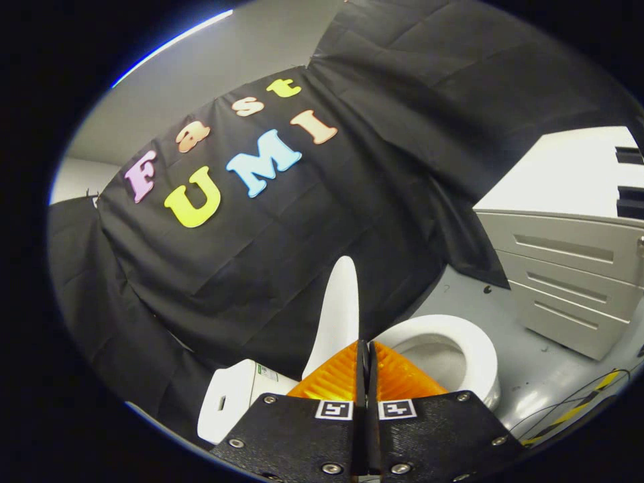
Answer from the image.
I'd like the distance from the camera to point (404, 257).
1.179 metres
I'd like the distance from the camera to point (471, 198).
0.843 metres
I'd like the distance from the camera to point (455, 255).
1.070 metres
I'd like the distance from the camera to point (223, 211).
1.060 metres
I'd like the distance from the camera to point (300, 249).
1.098 metres
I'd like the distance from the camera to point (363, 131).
1.084 metres
